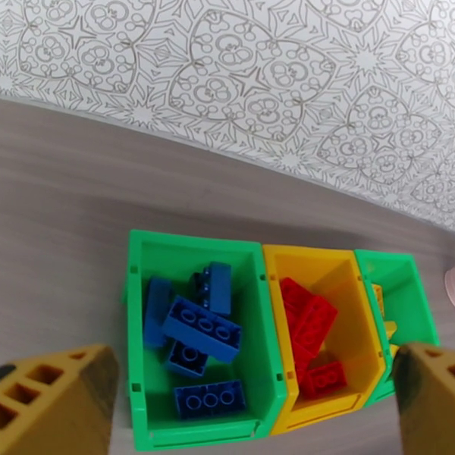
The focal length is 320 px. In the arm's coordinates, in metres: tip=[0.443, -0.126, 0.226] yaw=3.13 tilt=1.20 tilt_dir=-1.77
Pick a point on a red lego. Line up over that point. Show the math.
Red lego: pixel (324, 380)
Spot straight below the gripper: (145, 398)
Offset right in the image ≈ 0.181 m
Offset up in the image ≈ 0.029 m
Image right, in the arm's axes = (cos(yaw), sin(yaw)) = (cos(3.13), sin(3.13)) = (-1.000, 0.012)
Image up, in the arm's axes = (-sin(yaw), cos(yaw)) = (-0.012, -1.000)
Move = offset right * image right + offset up * image up = 0.181 * (-1.000, 0.012) + 0.029 * (-0.012, -1.000) = (-0.181, -0.027) m
Goal = tip + move = (0.443, -0.126) + (-0.181, -0.027) = (0.262, -0.153) m
Distance to move = sqrt((-0.181)^2 + (-0.027)^2) = 0.183 m
Already lined up (within 0.02 m)? 0.183 >= 0.02, so no
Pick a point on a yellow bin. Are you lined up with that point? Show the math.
Yellow bin: pixel (330, 273)
Spot straight below the gripper: (145, 398)
Offset right in the image ≈ 0.185 m
Offset up in the image ≈ 0.153 m
Image right, in the arm's axes = (cos(yaw), sin(yaw)) = (cos(3.13), sin(3.13)) = (-1.000, 0.012)
Image up, in the arm's axes = (-sin(yaw), cos(yaw)) = (-0.012, -1.000)
Move = offset right * image right + offset up * image up = 0.185 * (-1.000, 0.012) + 0.153 * (-0.012, -1.000) = (-0.187, -0.151) m
Goal = tip + move = (0.443, -0.126) + (-0.187, -0.151) = (0.256, -0.277) m
Distance to move = sqrt((-0.187)^2 + (-0.151)^2) = 0.240 m
Lined up (within 0.02 m)? 0.240 >= 0.02, so no
